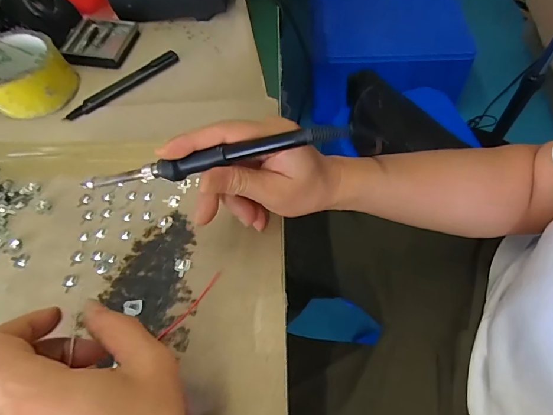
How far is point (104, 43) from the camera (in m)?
0.432
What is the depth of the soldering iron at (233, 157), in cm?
26.1
